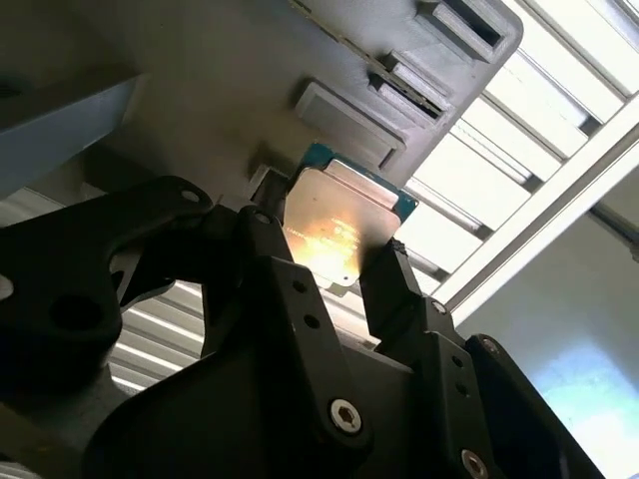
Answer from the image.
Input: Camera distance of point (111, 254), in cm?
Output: Estimated at 7.7 centimeters.
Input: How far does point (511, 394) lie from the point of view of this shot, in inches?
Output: It's about 3.8 inches away.
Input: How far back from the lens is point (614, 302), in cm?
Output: 68.1 centimeters from the camera.
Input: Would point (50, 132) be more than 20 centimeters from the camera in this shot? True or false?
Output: False.
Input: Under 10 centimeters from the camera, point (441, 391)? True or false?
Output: True.
